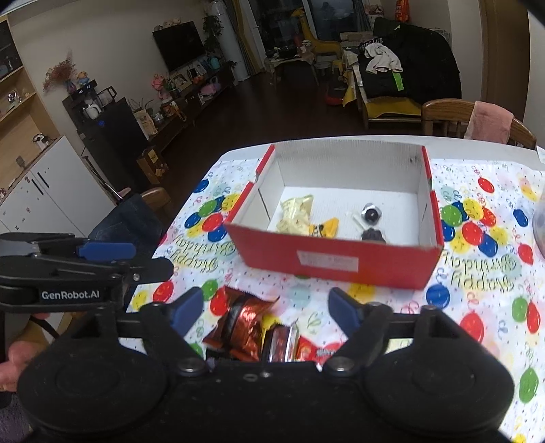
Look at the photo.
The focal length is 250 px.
Input: Which one's nearer, the shiny copper-red packet at [244, 324] or the pale yellow snack bag at [296, 215]?
Output: The shiny copper-red packet
Input: Tell me the distance from the camera to the silver-edged bar at [279, 342]. Give it in inches.
Output: 11.5 inches
Input: distance from camera to the red packet at [312, 349]? Give it in inches.
Output: 11.1 inches
Input: How much distance separates the camera from the red cardboard box at [334, 261]? Give it in inches.
Output: 12.3 inches
Input: Distance from camera to the small yellow packet at [325, 229]: does it exceed 30 inches? (yes/no)
Output: No
Input: depth of pixel [396, 371]
Give it in inches.
Output: 1.9 inches
Input: How far does the camera sit from pixel [140, 86]? Give it in inches.
Output: 94.5 inches
Input: Camera distance of pixel [444, 164]? Give it in inches.
Output: 17.5 inches
